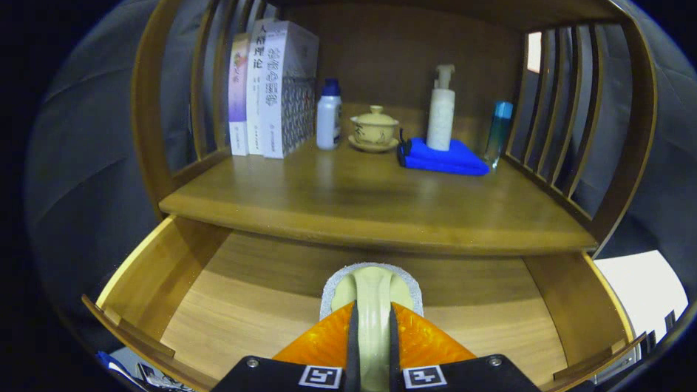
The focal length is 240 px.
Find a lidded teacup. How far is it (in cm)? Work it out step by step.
Pixel: (375, 126)
Endpoints: (352, 127), (396, 129)
Size in pixels = sqrt((396 - 352)^2 + (129 - 127)^2) = 44 px
Real size ≈ 7.2 cm
Distance = focal length * real size / size in pixels = 240 * 7.2 / 44 = 39.3 cm
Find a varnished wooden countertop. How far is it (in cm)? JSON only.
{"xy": [366, 200], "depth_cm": 25.8}
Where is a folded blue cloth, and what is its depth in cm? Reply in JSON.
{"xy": [444, 157], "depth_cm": 35.9}
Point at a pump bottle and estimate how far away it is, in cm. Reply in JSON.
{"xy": [441, 112], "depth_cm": 38.2}
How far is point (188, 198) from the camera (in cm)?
22.0
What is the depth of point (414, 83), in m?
0.429
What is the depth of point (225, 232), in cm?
31.6
